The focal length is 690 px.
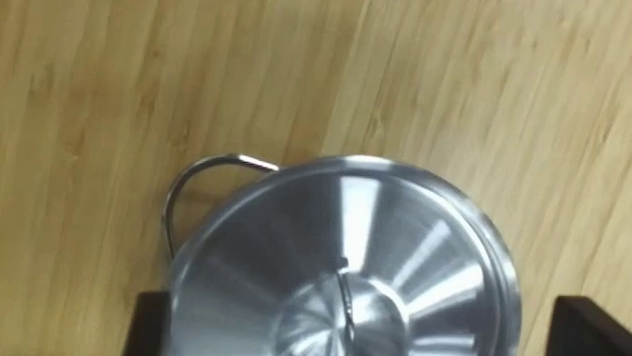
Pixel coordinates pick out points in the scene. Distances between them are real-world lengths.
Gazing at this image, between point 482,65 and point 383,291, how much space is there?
0.350ft

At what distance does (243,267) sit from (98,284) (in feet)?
0.279

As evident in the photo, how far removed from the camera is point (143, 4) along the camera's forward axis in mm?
256

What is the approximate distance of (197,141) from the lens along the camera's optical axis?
26.6 cm

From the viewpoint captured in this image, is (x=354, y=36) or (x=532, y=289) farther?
(x=532, y=289)

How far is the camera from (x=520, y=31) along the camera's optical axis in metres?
0.282

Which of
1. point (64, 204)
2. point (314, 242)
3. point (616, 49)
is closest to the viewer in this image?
point (314, 242)

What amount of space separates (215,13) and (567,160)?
5.95 inches

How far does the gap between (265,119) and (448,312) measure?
100mm

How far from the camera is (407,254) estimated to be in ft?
0.733

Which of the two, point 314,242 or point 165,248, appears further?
point 165,248

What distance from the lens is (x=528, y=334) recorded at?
30.3 centimetres

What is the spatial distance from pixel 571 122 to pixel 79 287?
0.206 m

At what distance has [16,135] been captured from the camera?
0.836ft

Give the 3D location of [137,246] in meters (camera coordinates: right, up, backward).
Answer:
(-0.071, -0.027, -0.268)

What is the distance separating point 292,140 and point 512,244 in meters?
0.101

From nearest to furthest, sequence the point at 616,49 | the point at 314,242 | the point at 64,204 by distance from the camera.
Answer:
the point at 314,242 → the point at 64,204 → the point at 616,49

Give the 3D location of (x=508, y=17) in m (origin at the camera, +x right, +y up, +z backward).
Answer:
(0.072, 0.060, -0.280)

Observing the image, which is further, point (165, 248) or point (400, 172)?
point (165, 248)

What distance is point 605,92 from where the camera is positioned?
0.956ft

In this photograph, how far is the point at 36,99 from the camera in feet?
0.834

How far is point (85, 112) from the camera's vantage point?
25.8 centimetres

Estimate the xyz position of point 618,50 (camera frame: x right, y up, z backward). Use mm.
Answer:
(116, 48, -290)
